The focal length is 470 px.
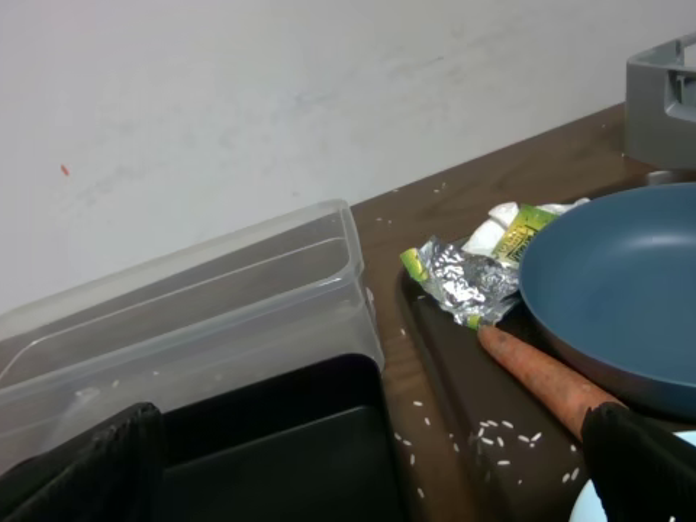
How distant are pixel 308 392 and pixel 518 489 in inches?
5.65

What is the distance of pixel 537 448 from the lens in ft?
0.832

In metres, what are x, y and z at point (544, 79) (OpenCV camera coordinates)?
(0.258, -0.239, 0.600)

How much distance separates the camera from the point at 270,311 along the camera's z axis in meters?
0.289

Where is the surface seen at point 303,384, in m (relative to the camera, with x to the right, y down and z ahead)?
(-0.029, 0.083, 0.317)

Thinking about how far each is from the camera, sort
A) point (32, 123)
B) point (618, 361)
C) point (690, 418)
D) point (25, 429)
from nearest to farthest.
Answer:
point (690, 418)
point (618, 361)
point (25, 429)
point (32, 123)

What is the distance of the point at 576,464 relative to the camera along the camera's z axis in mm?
238

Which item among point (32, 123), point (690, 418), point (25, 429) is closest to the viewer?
point (690, 418)

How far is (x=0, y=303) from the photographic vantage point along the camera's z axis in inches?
23.79

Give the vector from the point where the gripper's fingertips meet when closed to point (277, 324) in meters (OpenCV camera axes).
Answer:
(-0.048, 0.005, 0.200)

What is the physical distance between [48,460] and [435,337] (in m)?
0.308

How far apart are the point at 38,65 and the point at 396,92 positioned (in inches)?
15.22

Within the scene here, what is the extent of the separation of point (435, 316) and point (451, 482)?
0.144 meters

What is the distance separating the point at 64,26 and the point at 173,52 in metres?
0.103

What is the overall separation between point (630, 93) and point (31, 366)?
2.056 ft

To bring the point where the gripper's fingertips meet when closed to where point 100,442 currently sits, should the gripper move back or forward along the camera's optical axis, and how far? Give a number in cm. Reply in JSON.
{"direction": "back", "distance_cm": 1.8}

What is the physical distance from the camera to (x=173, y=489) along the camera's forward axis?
12.49 inches

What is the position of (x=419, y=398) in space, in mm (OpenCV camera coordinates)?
(48, 92, 312)

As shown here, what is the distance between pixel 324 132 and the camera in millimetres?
583

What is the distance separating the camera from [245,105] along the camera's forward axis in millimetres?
553

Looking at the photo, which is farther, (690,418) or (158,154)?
(158,154)

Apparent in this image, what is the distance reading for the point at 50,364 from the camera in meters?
0.436

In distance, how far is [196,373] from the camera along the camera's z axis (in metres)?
0.307

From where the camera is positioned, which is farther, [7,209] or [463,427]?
[7,209]

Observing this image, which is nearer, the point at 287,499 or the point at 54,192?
the point at 287,499

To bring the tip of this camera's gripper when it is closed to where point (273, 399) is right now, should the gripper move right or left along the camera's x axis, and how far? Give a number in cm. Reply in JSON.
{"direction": "left", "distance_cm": 5.5}

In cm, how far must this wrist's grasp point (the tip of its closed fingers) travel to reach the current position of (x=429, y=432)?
21.0
